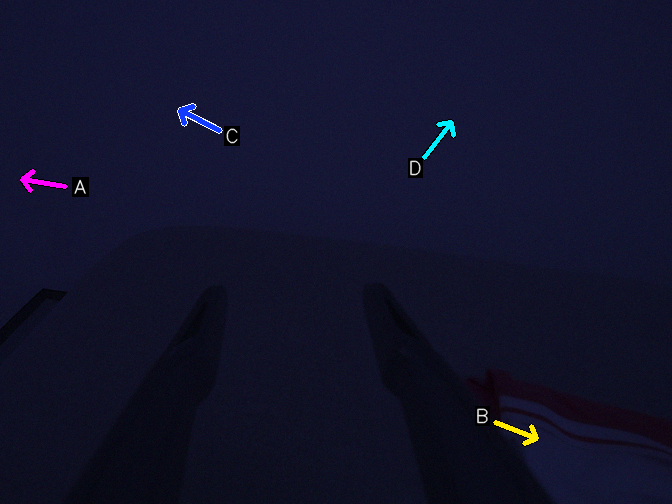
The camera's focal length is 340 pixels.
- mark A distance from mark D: 71.1 cm
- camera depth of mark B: 22.7 cm
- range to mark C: 47.0 cm
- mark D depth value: 48.7 cm
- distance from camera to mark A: 53.6 cm
